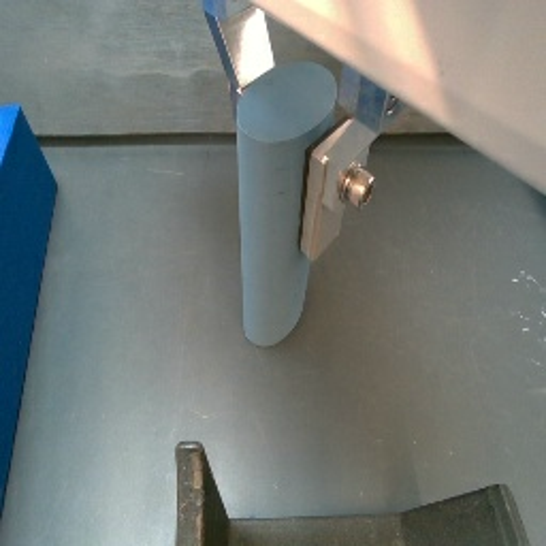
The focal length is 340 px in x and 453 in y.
<question>distance camera the surface at (203, 165)</question>
<answer>About 0.261 metres from the camera.</answer>
<question>Is the surface at (399, 519) at less than 0.3 metres from the camera?</question>
<answer>yes</answer>
<question>Could you check which is nearer to the camera, the surface at (387, 306) or the surface at (62, 56)?</question>
<answer>Looks like the surface at (387, 306).</answer>
<question>From the camera, how far is the surface at (152, 515)?</question>
<answer>It's 0.142 metres away.</answer>
<question>Please compute the straight-line distance between the surface at (203, 165) and the surface at (152, 515).</question>
<answer>Straight line: 0.185 metres.</answer>
<question>Given 0.073 metres, is the surface at (412, 427) nearer the camera than that?</question>
<answer>no</answer>
<question>How far away does the surface at (163, 207) sit from the point where this was shot?</question>
<answer>Approximately 0.237 metres.</answer>
